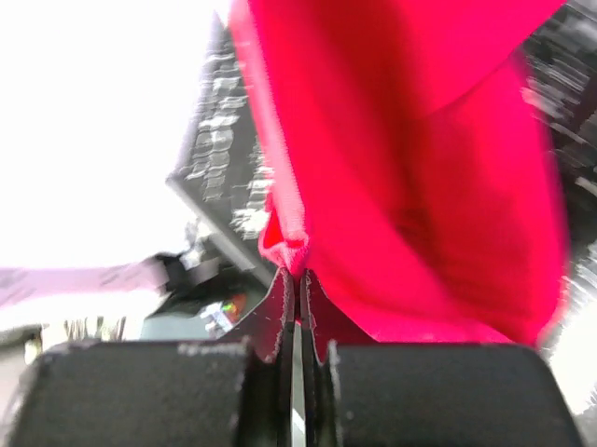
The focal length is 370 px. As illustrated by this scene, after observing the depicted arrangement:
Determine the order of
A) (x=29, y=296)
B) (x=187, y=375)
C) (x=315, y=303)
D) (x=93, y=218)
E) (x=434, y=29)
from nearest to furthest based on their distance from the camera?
(x=187, y=375) → (x=315, y=303) → (x=434, y=29) → (x=29, y=296) → (x=93, y=218)

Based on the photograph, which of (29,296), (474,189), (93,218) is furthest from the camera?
(93,218)

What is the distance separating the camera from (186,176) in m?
0.736

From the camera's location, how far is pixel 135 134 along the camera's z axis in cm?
68.5

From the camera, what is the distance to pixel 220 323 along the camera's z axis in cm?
64.1

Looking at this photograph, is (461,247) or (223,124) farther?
(223,124)

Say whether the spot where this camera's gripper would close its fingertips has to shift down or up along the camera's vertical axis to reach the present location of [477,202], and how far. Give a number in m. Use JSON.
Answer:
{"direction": "up", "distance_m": 0.041}

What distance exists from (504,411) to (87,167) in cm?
76.9

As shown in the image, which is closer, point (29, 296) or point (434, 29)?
point (434, 29)

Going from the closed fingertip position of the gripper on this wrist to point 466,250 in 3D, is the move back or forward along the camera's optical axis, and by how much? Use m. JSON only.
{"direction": "forward", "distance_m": 0.173}

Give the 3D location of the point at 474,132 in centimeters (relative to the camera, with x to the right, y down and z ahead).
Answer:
(14.4, -8.0, 30.4)

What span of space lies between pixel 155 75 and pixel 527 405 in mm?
733

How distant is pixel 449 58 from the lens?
288mm

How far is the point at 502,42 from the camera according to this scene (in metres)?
0.280

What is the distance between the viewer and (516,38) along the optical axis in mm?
279

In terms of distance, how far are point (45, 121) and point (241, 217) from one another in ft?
1.153

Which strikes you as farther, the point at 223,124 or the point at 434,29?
the point at 223,124

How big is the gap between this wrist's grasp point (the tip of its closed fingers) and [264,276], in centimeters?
42.4

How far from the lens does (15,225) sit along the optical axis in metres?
0.647

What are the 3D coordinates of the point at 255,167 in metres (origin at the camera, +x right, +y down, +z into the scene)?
(-0.075, -0.097, 0.585)

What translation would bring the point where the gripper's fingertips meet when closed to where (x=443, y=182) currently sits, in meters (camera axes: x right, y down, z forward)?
(0.127, -0.059, 0.174)

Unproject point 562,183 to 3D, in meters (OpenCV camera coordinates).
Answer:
(0.219, -0.037, 0.303)

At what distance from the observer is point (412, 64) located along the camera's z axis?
29.5cm

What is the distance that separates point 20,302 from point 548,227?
0.473 meters

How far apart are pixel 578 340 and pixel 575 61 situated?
0.753ft

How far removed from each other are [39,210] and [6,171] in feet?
0.296

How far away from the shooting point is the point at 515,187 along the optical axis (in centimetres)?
29.7
